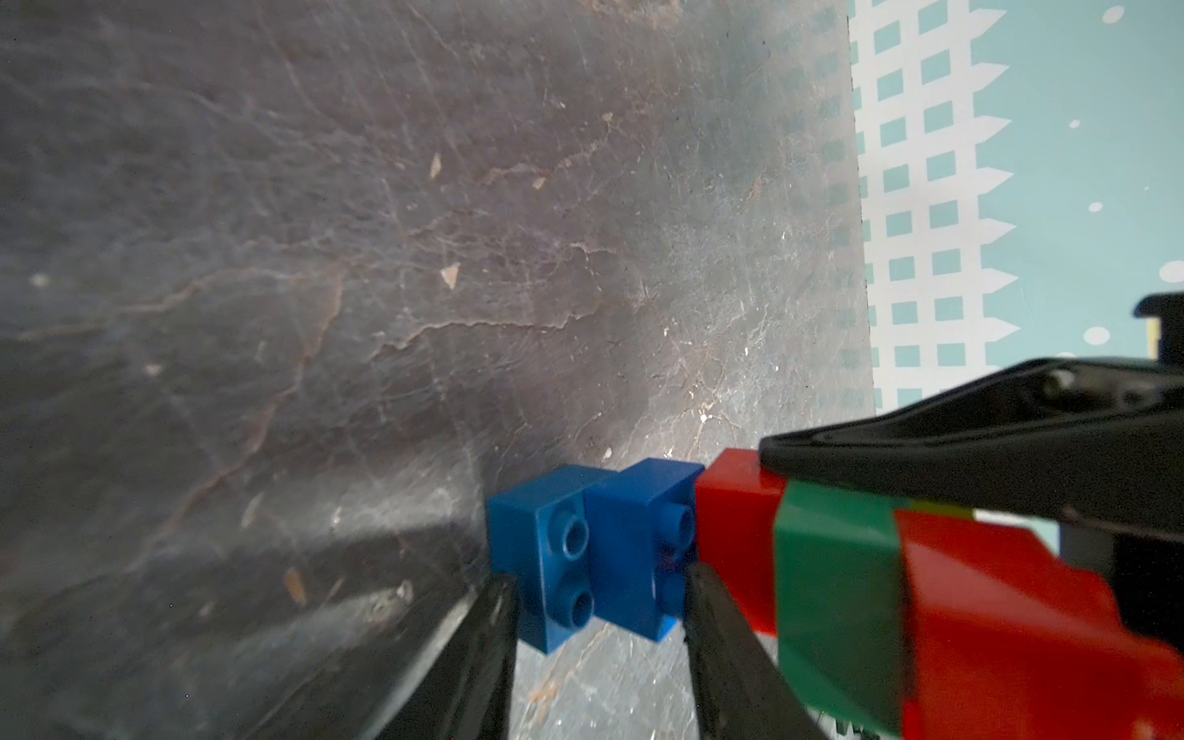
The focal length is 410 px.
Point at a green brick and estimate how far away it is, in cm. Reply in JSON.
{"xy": [836, 543], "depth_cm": 7.5}
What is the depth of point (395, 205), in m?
0.092
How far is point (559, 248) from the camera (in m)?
0.130
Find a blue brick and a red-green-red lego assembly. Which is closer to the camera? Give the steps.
Blue brick: pixel (540, 538), depth ~ 9.6 cm
Red-green-red lego assembly: pixel (1030, 664), depth ~ 5.7 cm
Depths: 5.7 < 9.6
Closer to the camera: red-green-red lego assembly
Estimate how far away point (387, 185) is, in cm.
9.1
